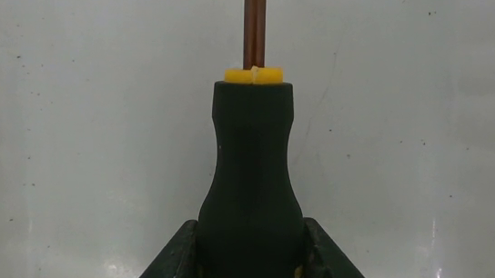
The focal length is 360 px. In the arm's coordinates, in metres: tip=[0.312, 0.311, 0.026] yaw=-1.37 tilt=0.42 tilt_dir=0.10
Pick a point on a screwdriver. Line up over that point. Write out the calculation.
Screwdriver: at (252, 263)
Where the gripper would land: (250, 238)
Offset right in the picture ≈ -0.001 m
Offset up in the picture ≈ 0.002 m
Picture right, in the arm's axes = (cos(yaw), sin(yaw)) = (cos(-1.37), sin(-1.37)) = (0.199, -0.980)
Picture up, in the arm's axes = (-sin(yaw), cos(yaw)) = (0.980, 0.199)
Move = offset right × picture right + offset up × picture up = -0.001 × (0.199, -0.980) + 0.002 × (0.980, 0.199) = (0.002, 0.001) m
Goal = tip + move = (0.312, 0.311) + (0.002, 0.001) = (0.314, 0.312) m
Length of the move = √(0.002² + 0.001²) = 0.002 m
Lined up to begin with (within 0.02 m)? 0.002 < 0.02, so yes
